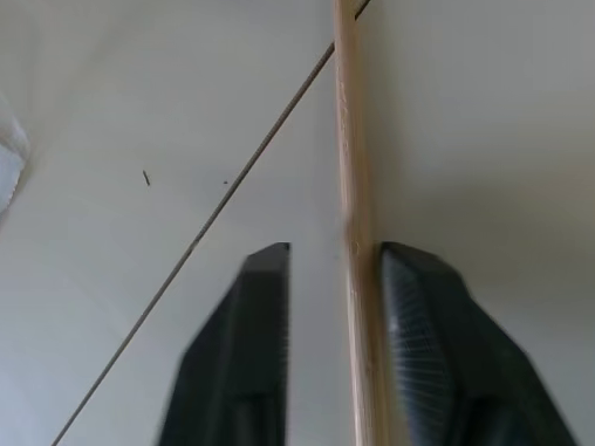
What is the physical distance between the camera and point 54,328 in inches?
5.60

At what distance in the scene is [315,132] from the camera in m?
0.11

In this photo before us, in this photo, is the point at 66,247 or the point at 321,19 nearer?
the point at 321,19

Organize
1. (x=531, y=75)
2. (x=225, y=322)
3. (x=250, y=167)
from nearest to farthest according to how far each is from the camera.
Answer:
(x=225, y=322) < (x=531, y=75) < (x=250, y=167)

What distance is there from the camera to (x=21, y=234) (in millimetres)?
147

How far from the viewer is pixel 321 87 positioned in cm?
11.1

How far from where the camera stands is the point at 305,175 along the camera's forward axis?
4.42 inches

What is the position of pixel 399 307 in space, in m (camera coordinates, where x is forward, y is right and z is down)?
(0.089, 0.020, 0.016)

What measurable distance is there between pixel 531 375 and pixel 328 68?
0.256 ft

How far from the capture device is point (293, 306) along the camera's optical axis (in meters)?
0.11

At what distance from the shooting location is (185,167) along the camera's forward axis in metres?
0.12

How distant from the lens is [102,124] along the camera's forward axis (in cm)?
13.6

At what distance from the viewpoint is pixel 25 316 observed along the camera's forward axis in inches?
5.78

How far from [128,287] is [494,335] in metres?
0.10

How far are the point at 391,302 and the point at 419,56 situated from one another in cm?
5.3

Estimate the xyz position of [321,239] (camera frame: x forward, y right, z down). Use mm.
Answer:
(109, 6, 4)

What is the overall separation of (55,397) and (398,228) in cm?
11.8

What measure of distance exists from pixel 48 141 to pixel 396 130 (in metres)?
0.11

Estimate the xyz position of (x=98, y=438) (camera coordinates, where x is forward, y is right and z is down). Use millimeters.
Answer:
(135, -59, 64)

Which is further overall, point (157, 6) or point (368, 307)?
point (157, 6)

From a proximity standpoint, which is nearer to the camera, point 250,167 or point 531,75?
point 531,75

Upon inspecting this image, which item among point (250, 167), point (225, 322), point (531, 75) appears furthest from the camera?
point (250, 167)

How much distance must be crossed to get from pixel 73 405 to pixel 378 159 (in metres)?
0.12
